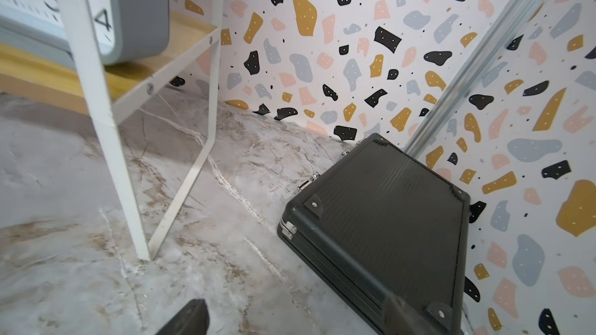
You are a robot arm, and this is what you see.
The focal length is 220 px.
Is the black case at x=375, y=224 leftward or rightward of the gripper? right
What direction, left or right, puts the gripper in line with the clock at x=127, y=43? left
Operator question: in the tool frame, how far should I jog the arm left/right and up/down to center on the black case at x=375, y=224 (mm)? right by 93, down by 76
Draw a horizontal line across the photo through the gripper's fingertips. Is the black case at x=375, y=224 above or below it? above
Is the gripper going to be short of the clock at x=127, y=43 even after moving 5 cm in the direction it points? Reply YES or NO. YES
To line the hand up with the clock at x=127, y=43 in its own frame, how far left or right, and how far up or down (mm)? left by 96, up by 96
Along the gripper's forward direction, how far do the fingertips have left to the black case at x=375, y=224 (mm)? 157
